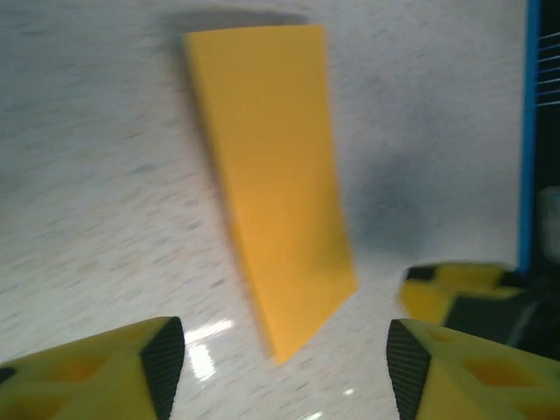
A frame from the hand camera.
[request] From end to end, how long is the creased orange-yellow paper sheet in centimetres? Tell me briefly.
[reply] About 20.7 centimetres.
[request] i need the depth for the creased orange-yellow paper sheet
Use centimetres. Tell me briefly.
[reply] 19.9 centimetres or so.
